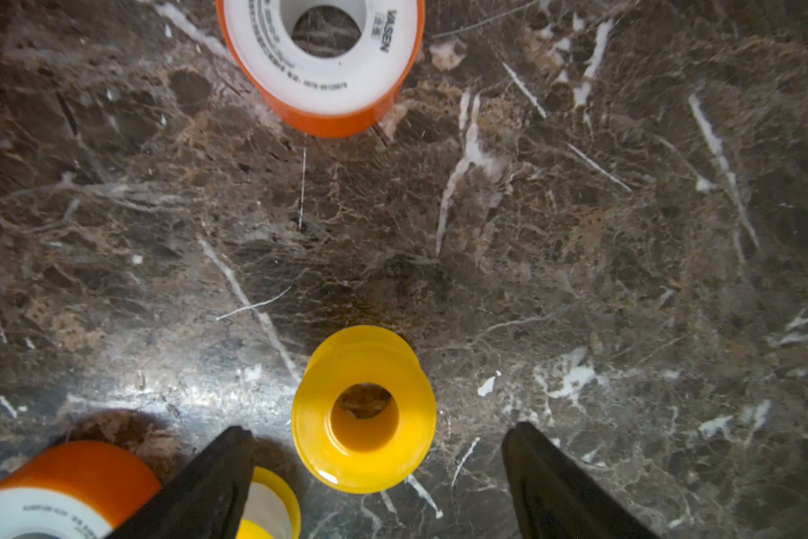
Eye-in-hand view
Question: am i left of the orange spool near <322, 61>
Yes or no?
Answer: No

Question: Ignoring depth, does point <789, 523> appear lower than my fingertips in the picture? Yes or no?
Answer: Yes.

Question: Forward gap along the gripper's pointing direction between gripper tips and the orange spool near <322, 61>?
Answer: 0.065 meters.

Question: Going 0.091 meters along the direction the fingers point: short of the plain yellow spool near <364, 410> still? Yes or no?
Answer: No

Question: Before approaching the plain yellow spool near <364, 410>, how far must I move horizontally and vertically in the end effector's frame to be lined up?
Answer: 0.008 meters to the left and 0.036 meters down.

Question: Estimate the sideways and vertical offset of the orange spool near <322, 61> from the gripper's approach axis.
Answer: 0.021 meters to the left and 0.101 meters up.

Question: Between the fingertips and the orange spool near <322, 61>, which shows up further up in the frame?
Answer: The orange spool near <322, 61>.

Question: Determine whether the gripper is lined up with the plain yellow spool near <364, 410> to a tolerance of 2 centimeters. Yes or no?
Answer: No

